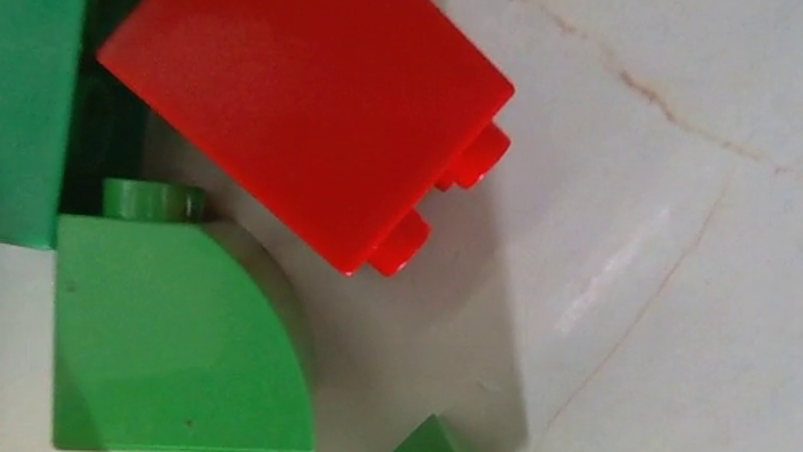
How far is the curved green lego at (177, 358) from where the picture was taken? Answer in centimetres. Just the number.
7.6
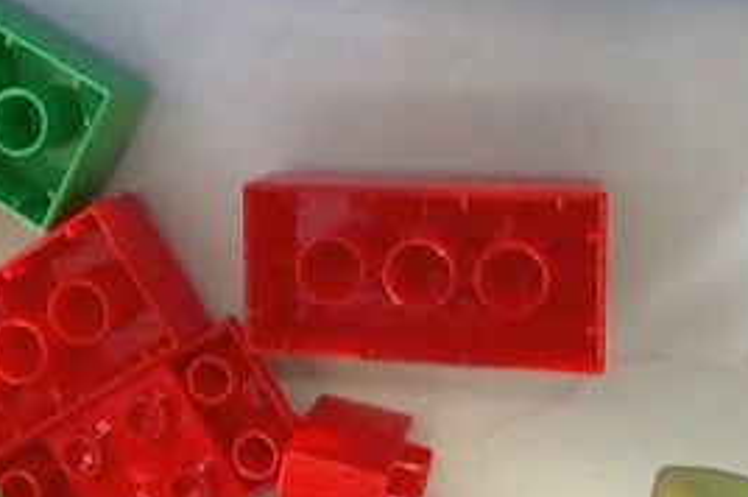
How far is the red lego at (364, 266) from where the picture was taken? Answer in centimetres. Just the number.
19.6
